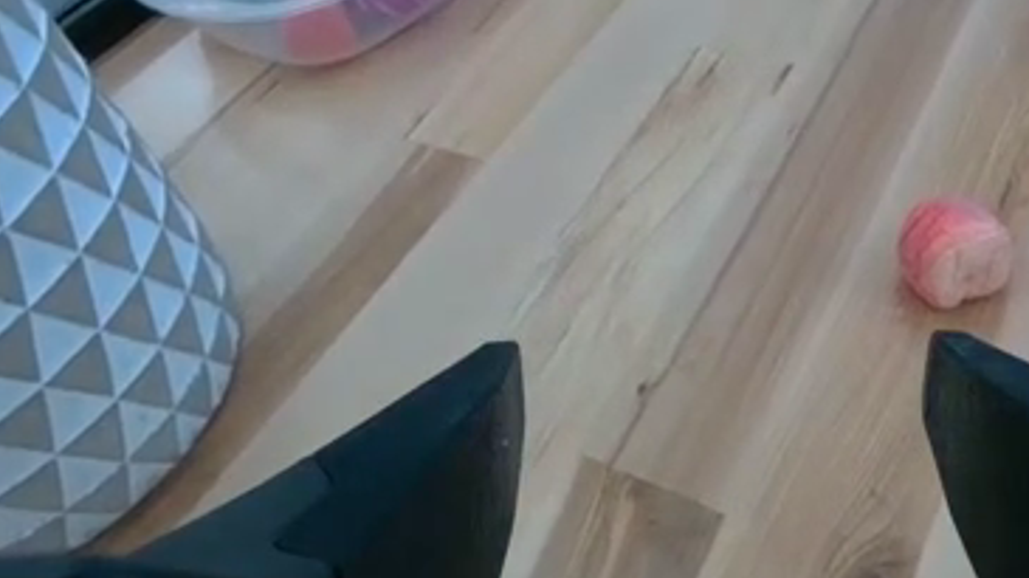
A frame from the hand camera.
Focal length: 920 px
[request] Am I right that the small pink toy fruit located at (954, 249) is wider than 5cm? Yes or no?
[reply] no
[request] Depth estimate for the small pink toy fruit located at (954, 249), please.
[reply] 23.1cm
